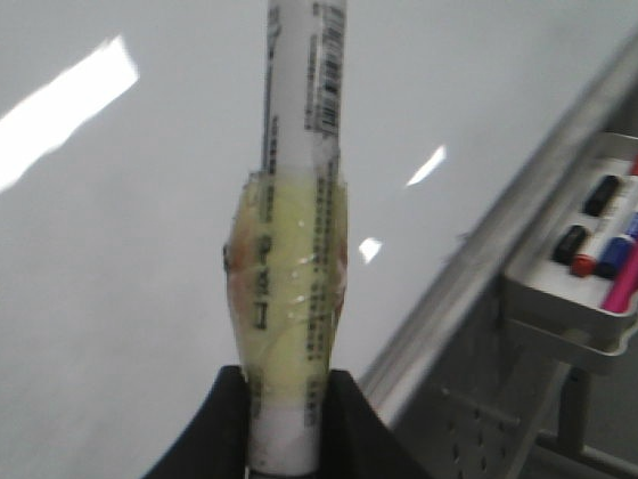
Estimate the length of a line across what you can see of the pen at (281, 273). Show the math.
Real size ~ 2.3 cm
Edges: (228, 273), (343, 273)
Apparent size = 343 - 228 = 115 px
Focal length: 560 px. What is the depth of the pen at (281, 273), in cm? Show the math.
Depth = focal length * real size / apparent size = 560 * 2.3 / 115 = 11.2 cm
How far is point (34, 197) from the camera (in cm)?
18.2
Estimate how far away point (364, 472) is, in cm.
7.7
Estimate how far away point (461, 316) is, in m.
0.22
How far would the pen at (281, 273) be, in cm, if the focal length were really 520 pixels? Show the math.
Depth = focal length * real size / apparent size = 520 * 2.3 / 115 = 10.4 cm
